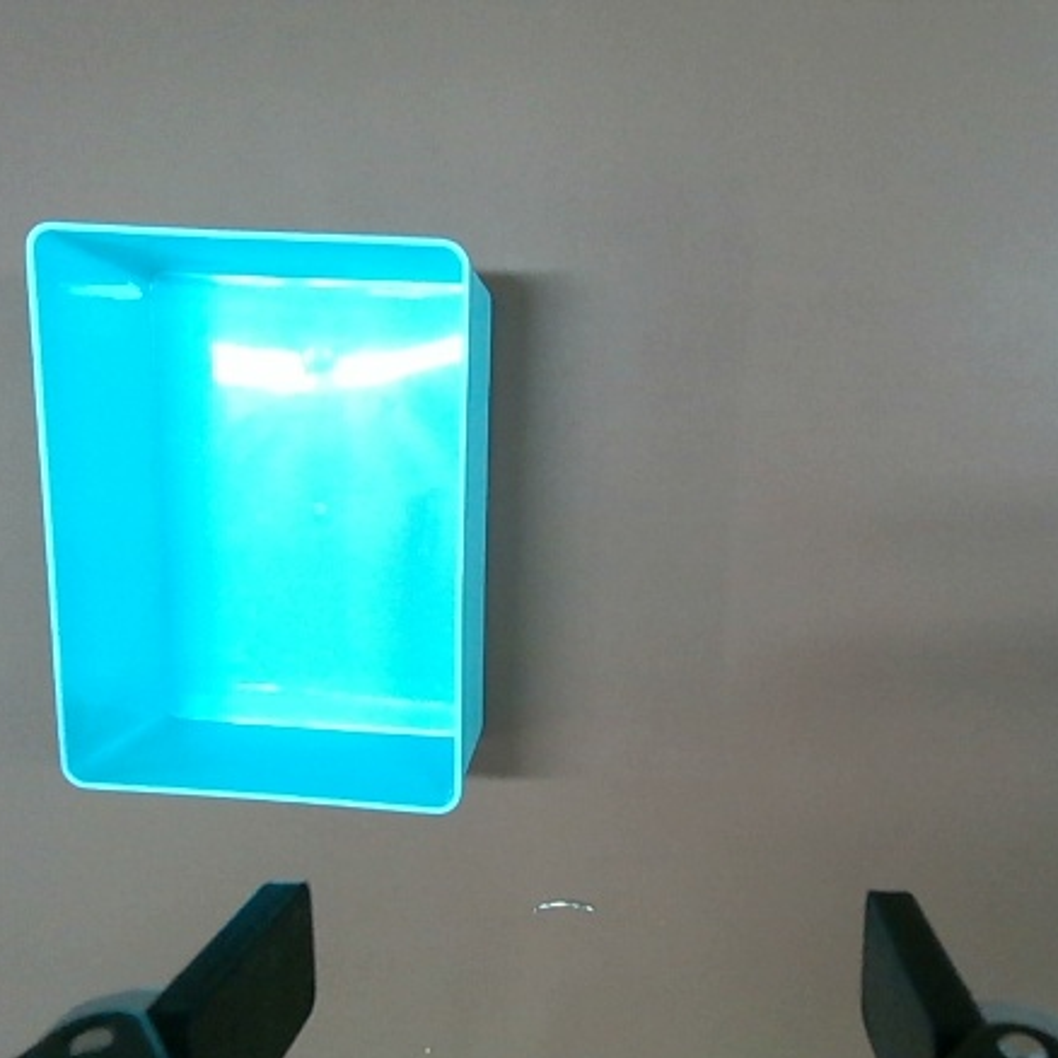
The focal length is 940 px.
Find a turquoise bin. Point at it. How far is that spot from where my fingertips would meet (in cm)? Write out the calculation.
Where the fingertips would meet: at (591, 944), depth ~ 16.4 cm
Turquoise bin: at (264, 399), depth ~ 60.6 cm
Forward = object depth - fingertip depth = 60.6 - 16.4 = 44.2 cm
Right of the fingertips ~ -24.0 cm
Down from the fingertips ~ -18.6 cm
Total distance = sqrt(forward**2 + right**2 + down**2) = sqrt(44.2**2 + (-24.0)**2 + (-18.6)**2) = 53.6 cm
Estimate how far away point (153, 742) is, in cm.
60.8
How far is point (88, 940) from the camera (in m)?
0.684
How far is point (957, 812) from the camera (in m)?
0.641
